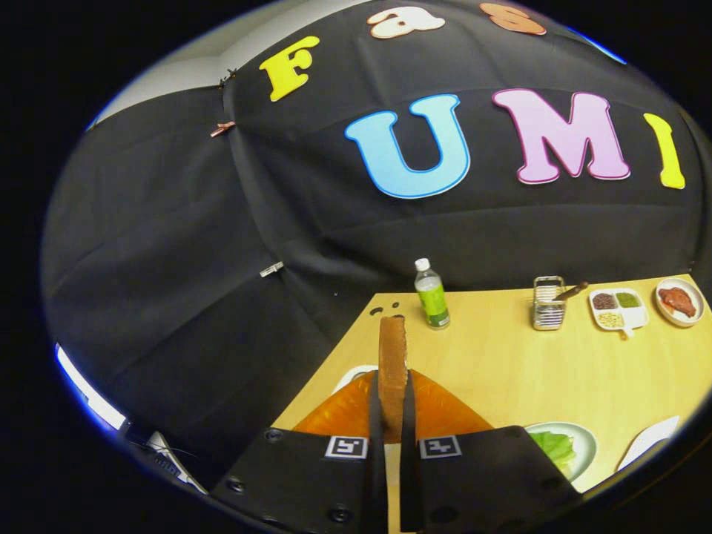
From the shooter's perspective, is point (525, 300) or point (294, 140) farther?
point (294, 140)

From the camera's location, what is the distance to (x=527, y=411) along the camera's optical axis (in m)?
0.26

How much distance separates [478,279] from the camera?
2.193 ft

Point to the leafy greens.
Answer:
(555, 447)

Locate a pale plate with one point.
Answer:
(584, 445)

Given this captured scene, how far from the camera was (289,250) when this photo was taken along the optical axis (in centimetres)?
90.4

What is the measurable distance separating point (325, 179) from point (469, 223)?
465 millimetres

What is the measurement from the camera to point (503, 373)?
1.208 ft

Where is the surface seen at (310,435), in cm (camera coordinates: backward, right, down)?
(-7.3, -2.2, 7.5)

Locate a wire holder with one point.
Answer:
(549,304)

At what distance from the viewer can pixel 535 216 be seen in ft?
1.60

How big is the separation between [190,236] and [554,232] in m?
1.10

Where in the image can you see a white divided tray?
(618,308)

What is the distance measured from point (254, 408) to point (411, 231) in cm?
88.6

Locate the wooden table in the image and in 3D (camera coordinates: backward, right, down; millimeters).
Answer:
(508,363), at (-384, 301, 227)

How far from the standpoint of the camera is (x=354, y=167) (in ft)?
2.17

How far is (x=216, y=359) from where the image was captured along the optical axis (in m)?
0.66

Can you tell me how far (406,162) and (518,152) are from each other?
293 mm

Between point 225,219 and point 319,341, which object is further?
point 319,341

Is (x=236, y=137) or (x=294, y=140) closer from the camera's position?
(x=294, y=140)

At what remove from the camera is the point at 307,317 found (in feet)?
3.15

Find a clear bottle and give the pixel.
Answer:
[432,294]

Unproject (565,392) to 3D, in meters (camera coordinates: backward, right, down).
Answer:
(-0.249, 0.357, 0.258)
